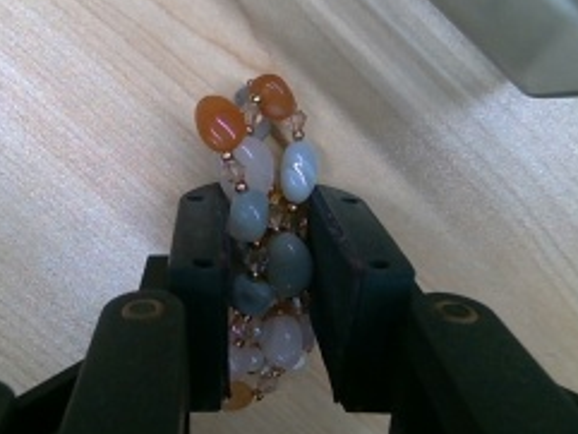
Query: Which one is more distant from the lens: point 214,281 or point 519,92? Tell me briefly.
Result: Between point 214,281 and point 519,92, the object deeper in the scene is point 519,92.
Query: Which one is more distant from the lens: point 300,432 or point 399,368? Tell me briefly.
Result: Between point 300,432 and point 399,368, the object deeper in the scene is point 300,432.
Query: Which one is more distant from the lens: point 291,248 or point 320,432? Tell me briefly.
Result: Between point 291,248 and point 320,432, the object deeper in the scene is point 320,432.
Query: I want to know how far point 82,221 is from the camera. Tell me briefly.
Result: Point 82,221 sits 105mm from the camera.
